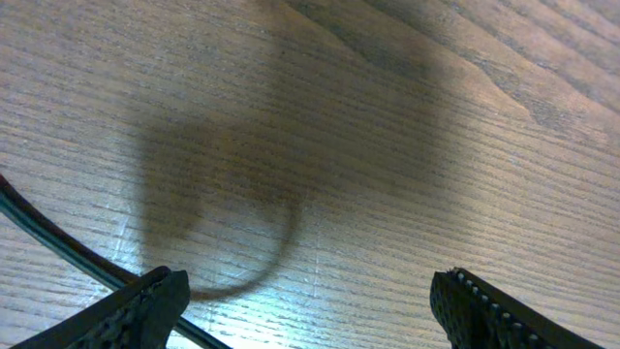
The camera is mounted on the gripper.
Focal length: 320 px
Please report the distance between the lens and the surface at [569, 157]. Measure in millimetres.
148 mm.

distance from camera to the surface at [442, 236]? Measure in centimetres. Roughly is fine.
14 cm.

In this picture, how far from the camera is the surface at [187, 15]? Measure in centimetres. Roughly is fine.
11 cm.

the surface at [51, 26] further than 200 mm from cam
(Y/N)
N.

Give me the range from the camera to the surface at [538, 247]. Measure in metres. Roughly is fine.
0.15 m.

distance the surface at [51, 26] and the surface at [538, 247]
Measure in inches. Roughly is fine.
8 in.

